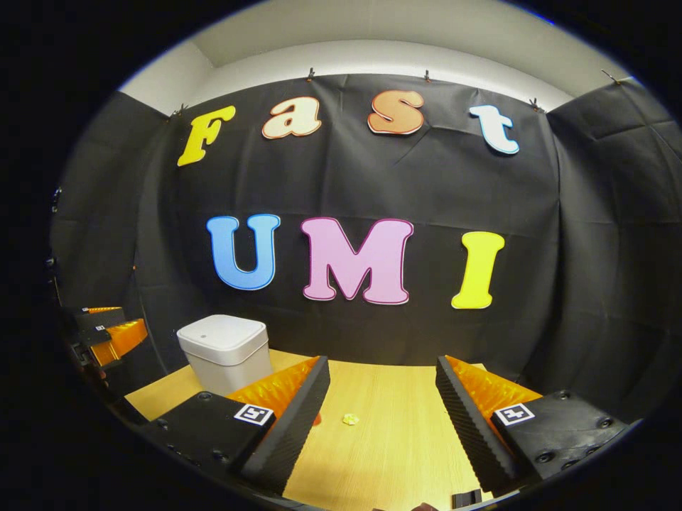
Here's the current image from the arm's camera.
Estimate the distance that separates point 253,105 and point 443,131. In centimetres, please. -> 78.6 centimetres
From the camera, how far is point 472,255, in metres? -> 0.672 metres
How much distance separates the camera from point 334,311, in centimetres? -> 81.2 centimetres
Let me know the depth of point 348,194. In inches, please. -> 28.1 inches
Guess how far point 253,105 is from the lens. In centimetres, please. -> 71.6 centimetres
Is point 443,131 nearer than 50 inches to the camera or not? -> yes
